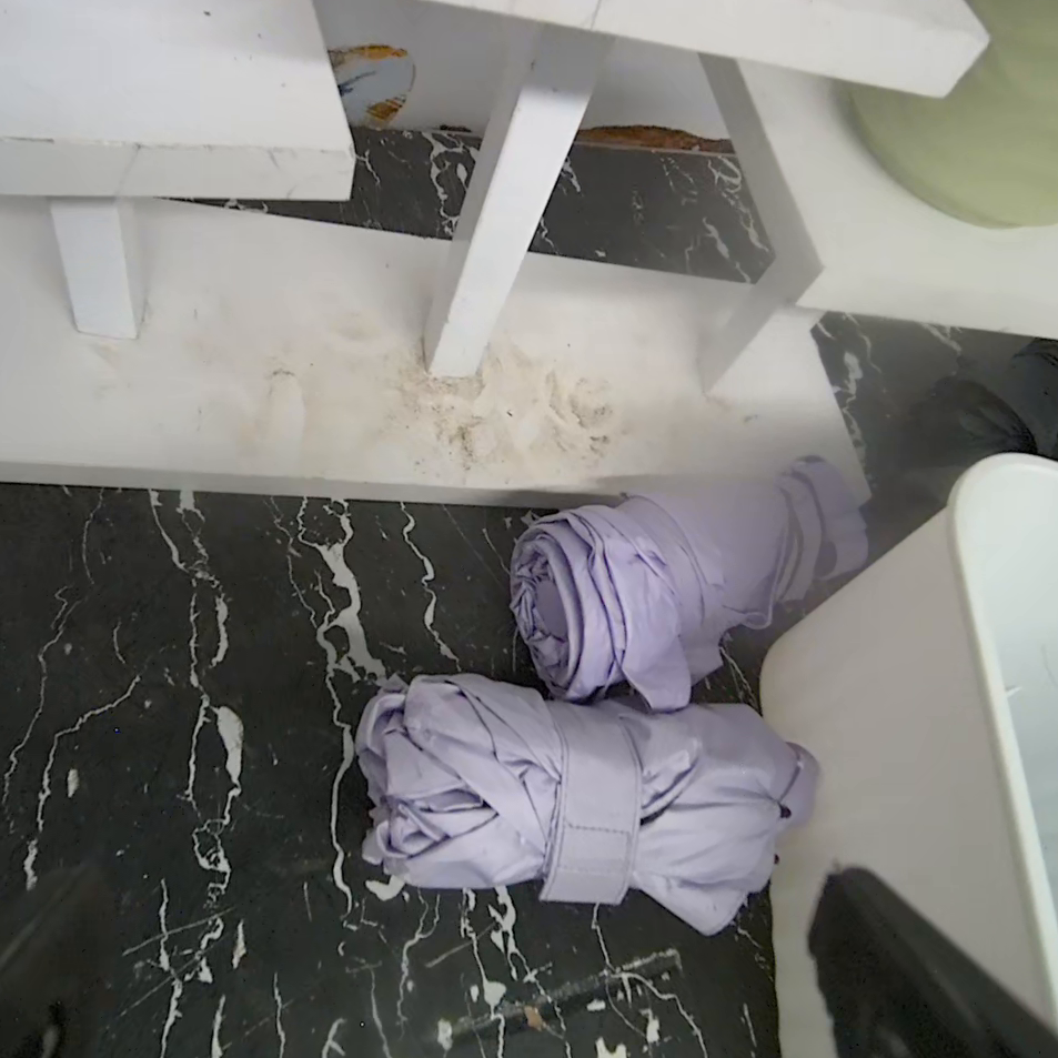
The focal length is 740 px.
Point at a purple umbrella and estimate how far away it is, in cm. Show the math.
Pixel: (522, 787)
Edge pixels: (357, 759), (783, 829)
Size in the image = sqrt((783 - 357)^2 + (829 - 759)^2) = 432 px
Real size: about 15.0 cm
Distance = focal length * real size / size in the image = 740 * 15.0 / 432 = 25.7 cm
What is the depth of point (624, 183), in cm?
50.4
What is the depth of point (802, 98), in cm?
28.7
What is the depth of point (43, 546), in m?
0.29
